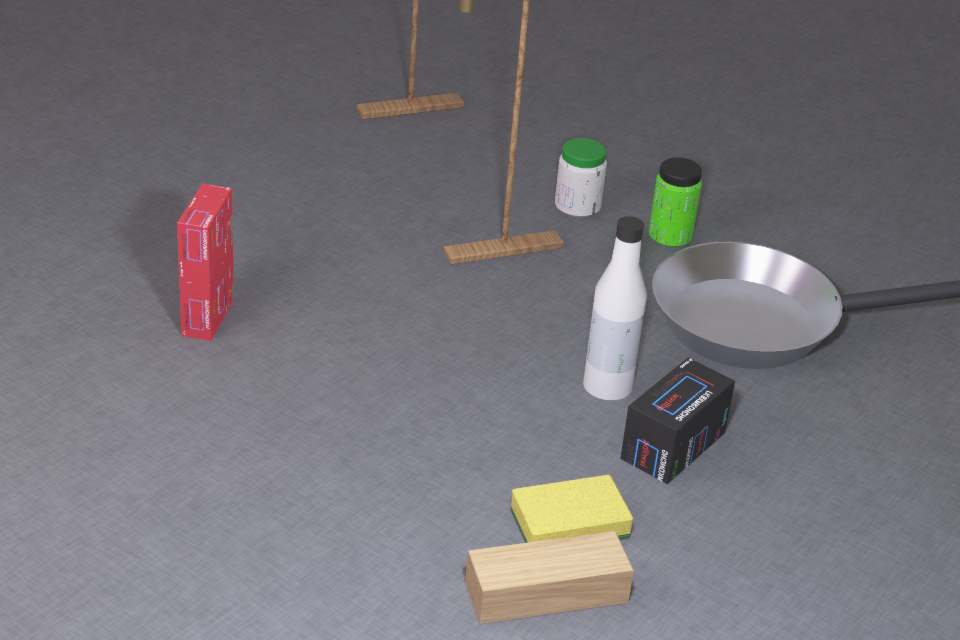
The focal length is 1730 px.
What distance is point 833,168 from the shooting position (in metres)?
2.544

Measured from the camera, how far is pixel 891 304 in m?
2.191

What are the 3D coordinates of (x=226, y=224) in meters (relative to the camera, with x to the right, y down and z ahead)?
(-0.305, -0.115, 2.081)

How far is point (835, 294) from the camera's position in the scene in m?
2.198

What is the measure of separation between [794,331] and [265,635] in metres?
0.831

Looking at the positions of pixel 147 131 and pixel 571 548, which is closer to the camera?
pixel 571 548

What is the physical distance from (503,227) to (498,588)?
0.678m

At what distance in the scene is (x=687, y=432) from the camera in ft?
6.320

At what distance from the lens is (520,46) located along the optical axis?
2.126 meters

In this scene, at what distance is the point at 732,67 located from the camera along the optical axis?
109.62 inches

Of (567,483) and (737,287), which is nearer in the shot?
(567,483)

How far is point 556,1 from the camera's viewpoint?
293.8cm

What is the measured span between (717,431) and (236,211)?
0.745 m

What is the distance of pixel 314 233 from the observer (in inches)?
90.91

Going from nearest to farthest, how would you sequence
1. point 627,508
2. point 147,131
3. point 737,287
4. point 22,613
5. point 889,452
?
point 22,613 < point 627,508 < point 889,452 < point 737,287 < point 147,131

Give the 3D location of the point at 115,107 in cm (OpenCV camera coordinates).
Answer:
(-53.6, -31.2, 254.5)

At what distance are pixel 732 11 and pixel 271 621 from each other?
160.7 cm
